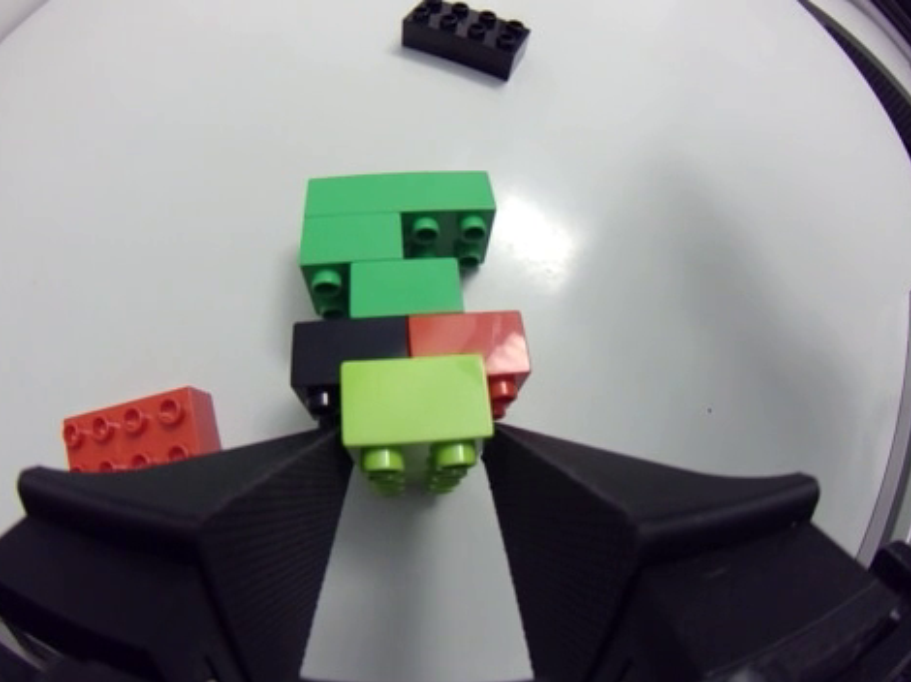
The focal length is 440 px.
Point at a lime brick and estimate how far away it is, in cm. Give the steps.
Location: (411, 398)
Opposite edges: (344, 429), (491, 421)
Apparent span = sqrt((491 - 344)**2 + (429 - 421)**2) = 147 px
True span ~ 3.0 cm
Depth = focal length * true span / apparent span = 440 * 3.0 / 147 = 9.0 cm
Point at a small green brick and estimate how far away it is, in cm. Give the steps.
Location: (408, 287)
Opposite edges: (350, 290), (459, 285)
Apparent span = sqrt((459 - 350)**2 + (290 - 285)**2) = 109 px
True span ~ 3.1 cm
Depth = focal length * true span / apparent span = 440 * 3.1 / 109 = 12.5 cm
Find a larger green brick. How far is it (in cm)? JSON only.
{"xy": [442, 202], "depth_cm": 14.1}
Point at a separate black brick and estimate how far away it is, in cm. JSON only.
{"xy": [456, 31], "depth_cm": 19.2}
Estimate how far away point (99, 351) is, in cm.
15.5
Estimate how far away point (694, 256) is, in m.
0.177
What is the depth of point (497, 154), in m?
0.189
